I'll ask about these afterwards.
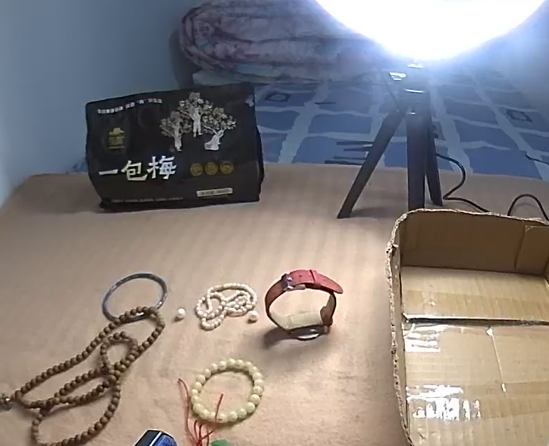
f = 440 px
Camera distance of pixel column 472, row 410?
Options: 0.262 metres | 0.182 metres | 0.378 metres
0.262 metres

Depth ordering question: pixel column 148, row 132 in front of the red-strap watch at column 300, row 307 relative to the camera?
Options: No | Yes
No

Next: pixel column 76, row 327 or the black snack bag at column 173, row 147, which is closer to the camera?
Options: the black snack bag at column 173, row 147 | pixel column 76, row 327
pixel column 76, row 327

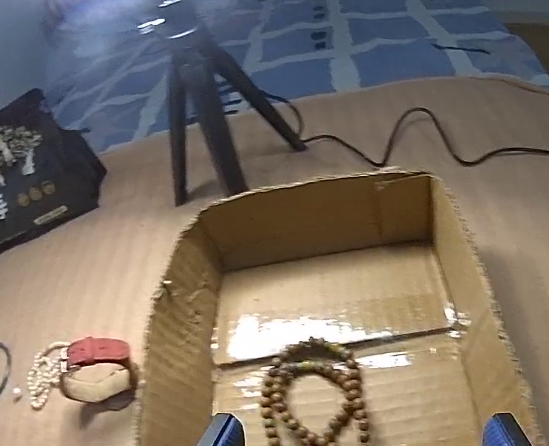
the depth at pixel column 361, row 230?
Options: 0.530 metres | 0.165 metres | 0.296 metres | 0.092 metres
0.296 metres

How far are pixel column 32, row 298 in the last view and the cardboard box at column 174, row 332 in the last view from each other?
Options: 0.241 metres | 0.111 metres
0.241 metres

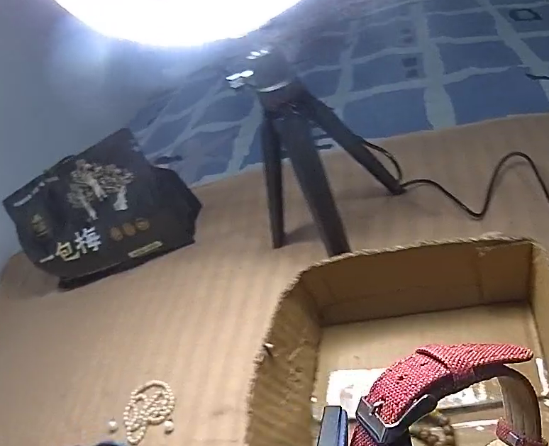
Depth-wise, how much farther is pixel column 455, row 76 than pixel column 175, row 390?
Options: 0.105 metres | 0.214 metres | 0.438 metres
0.214 metres

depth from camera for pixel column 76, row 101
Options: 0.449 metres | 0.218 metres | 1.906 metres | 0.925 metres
0.925 metres

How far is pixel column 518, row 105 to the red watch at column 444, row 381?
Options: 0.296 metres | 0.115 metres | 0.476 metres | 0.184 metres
0.476 metres

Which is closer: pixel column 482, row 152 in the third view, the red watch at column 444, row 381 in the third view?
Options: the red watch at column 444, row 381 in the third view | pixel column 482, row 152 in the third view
the red watch at column 444, row 381 in the third view

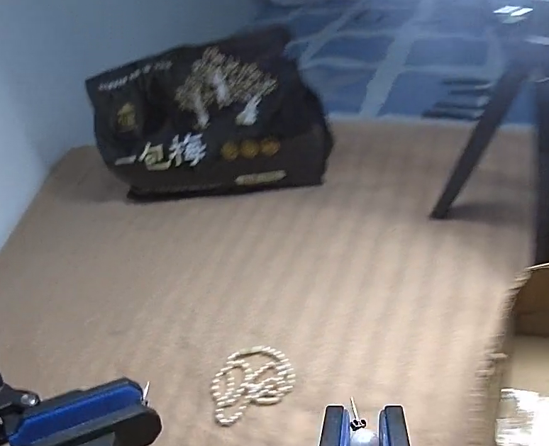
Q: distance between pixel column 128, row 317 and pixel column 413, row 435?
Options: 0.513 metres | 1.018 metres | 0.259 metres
0.259 metres

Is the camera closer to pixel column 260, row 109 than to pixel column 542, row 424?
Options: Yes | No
No

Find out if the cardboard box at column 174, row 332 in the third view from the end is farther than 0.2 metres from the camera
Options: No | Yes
Yes

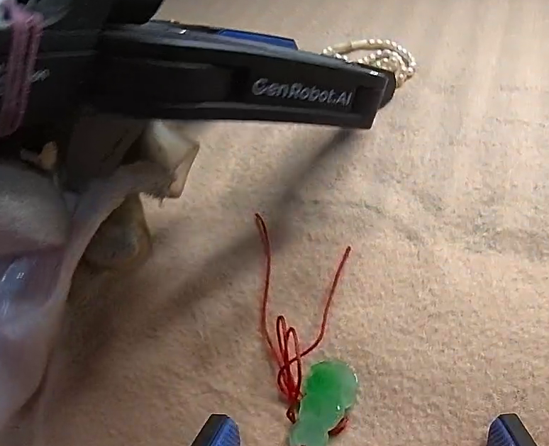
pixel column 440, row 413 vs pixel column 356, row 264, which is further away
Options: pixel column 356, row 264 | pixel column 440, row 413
pixel column 356, row 264

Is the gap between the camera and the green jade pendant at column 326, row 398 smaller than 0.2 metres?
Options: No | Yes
Yes

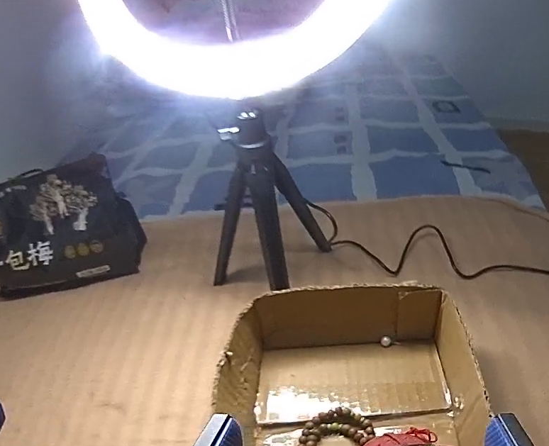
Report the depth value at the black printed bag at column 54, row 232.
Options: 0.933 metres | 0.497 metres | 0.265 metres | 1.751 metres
0.497 metres

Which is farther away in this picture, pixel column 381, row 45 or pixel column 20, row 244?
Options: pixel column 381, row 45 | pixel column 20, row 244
pixel column 381, row 45

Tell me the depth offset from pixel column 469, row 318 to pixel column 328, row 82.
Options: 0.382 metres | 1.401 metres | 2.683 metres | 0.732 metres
0.732 metres

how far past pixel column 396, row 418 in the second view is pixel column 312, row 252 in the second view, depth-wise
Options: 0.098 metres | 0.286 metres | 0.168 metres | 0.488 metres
0.098 metres

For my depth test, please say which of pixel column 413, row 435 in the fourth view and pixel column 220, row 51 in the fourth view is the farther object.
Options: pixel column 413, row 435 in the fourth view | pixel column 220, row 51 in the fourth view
pixel column 220, row 51 in the fourth view

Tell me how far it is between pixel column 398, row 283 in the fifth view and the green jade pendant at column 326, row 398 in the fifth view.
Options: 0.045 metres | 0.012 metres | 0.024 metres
0.045 metres

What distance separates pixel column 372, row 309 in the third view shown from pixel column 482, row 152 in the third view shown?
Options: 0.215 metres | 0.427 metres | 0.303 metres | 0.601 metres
0.215 metres

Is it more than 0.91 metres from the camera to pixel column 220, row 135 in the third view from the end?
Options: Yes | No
No

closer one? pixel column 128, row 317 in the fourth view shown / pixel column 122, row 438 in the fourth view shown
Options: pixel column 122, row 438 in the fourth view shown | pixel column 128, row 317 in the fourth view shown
pixel column 122, row 438 in the fourth view shown

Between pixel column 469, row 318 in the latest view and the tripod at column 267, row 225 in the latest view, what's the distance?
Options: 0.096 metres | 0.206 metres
0.206 metres

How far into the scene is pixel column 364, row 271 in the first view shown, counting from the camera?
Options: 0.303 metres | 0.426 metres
0.426 metres

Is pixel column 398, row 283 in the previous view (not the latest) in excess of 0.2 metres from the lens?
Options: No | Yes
No

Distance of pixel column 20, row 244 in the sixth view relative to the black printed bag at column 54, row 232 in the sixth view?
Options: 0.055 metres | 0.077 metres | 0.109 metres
0.055 metres

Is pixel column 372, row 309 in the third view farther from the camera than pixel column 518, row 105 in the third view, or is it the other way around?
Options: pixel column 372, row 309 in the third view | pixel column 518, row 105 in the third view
pixel column 518, row 105 in the third view

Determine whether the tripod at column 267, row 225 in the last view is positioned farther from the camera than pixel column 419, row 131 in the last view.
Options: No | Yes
No

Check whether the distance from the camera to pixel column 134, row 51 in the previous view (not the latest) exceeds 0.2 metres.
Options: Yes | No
No

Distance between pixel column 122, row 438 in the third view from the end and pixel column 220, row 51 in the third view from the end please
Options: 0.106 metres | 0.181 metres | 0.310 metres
0.310 metres

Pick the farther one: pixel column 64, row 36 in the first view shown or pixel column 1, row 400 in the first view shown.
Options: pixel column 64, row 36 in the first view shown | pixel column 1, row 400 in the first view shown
pixel column 64, row 36 in the first view shown

